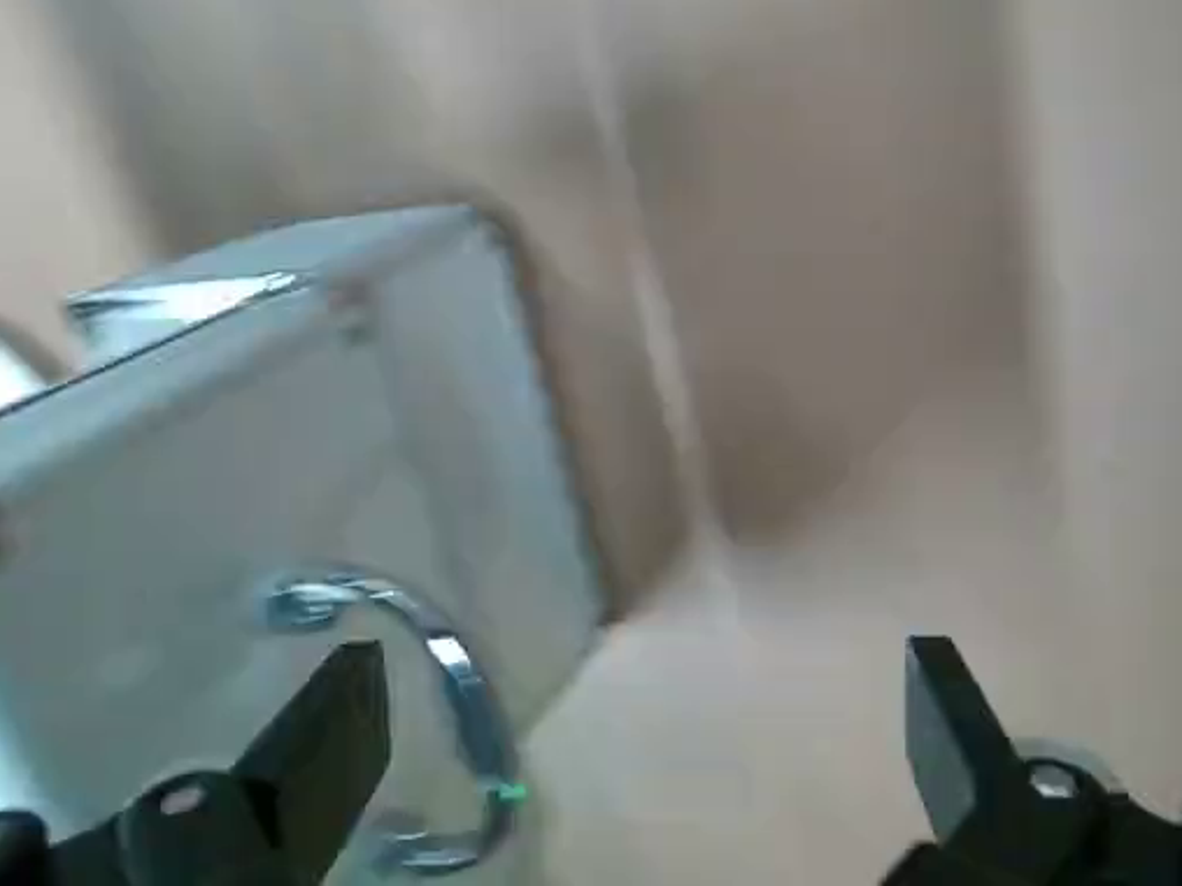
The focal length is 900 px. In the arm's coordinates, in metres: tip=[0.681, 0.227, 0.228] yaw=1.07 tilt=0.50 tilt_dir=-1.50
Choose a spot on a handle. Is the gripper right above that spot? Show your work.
Handle: at (305, 601)
Where the gripper would land: (923, 280)
Gap right in the image ~ -0.166 m
Gap up in the image ~ -0.085 m
Image right, in the arm's axes = (cos(yaw), sin(yaw)) = (cos(1.07), sin(1.07)) = (0.480, 0.877)
Image up, in the arm's axes = (-sin(yaw), cos(yaw)) = (-0.877, 0.480)
Move = gap right * image right + gap up * image up = -0.166 * (0.480, 0.877) + (-0.085) * (-0.877, 0.480) = (-0.005, -0.186) m
New position = tip + move = (0.681, 0.227) + (-0.005, -0.186) = (0.676, 0.041) m
Length of the move = sqrt((-0.005)**2 + (-0.186)**2) = 0.186 m
Lined up (within 0.02 m)? 0.186 >= 0.02, so no
